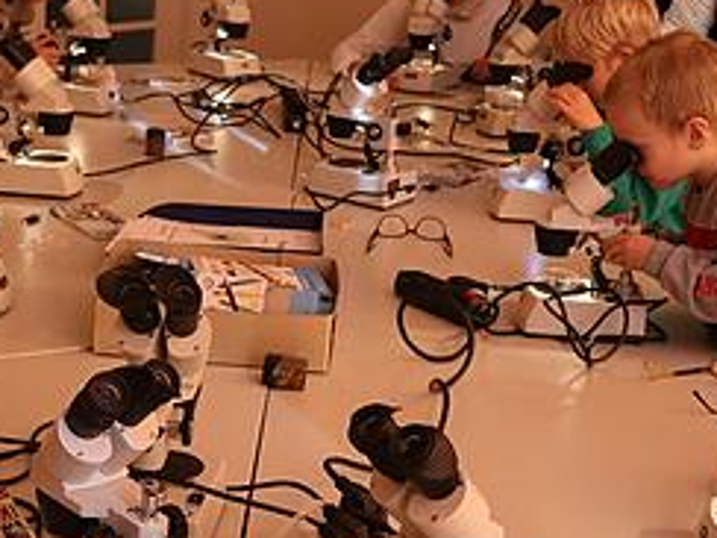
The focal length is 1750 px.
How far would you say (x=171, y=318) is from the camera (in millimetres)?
1789

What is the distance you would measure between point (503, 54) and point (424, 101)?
8.5 inches

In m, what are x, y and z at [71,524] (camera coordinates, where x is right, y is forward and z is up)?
(-0.25, 1.55, -0.23)

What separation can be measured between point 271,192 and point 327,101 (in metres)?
0.42

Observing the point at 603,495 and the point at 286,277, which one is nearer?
the point at 603,495

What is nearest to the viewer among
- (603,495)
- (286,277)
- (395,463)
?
(395,463)

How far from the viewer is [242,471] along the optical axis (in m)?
1.98

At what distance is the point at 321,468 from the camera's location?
6.56 ft

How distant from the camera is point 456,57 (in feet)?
14.7

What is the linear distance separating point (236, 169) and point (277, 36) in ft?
9.33

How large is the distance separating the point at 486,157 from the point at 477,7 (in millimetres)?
955

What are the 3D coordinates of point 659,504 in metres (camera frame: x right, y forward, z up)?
(0.34, 1.98, -0.27)

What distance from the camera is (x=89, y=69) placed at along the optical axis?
3.85m

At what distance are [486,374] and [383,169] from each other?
38.7 inches

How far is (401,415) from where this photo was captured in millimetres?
2193

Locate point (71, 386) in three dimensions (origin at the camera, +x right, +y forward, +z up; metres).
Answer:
(-0.36, 2.21, -0.15)

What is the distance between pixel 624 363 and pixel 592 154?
0.49 m

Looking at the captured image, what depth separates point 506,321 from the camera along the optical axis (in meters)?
2.57

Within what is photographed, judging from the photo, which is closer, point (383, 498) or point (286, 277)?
point (383, 498)

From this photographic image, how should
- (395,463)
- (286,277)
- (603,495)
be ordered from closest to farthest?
(395,463) < (603,495) < (286,277)

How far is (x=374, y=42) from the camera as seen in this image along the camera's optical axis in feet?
13.8

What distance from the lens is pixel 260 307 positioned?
7.57 ft
